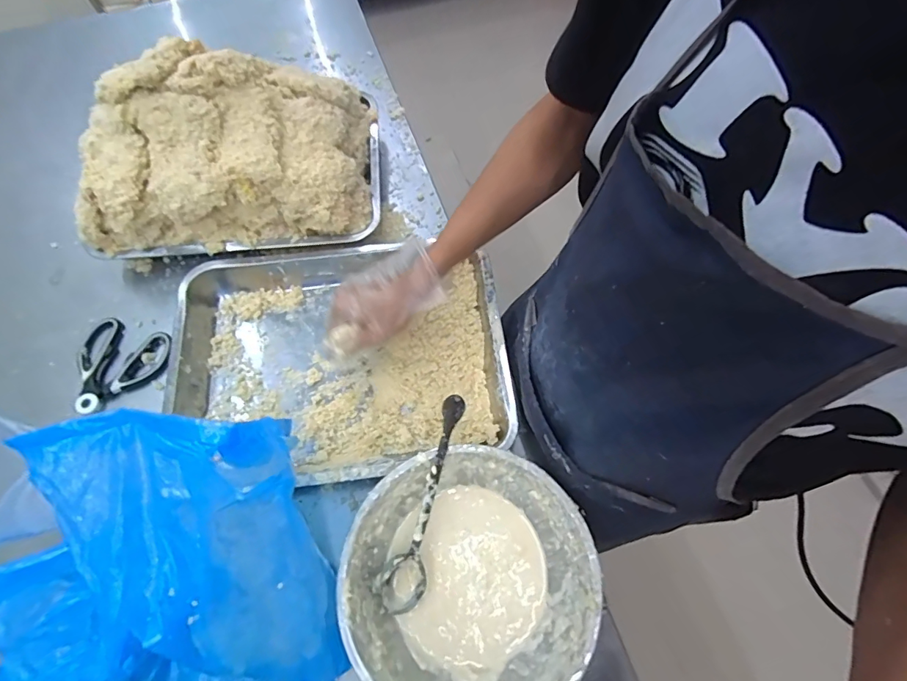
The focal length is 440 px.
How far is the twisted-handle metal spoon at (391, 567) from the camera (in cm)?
44.5
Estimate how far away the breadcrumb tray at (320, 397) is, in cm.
53.2
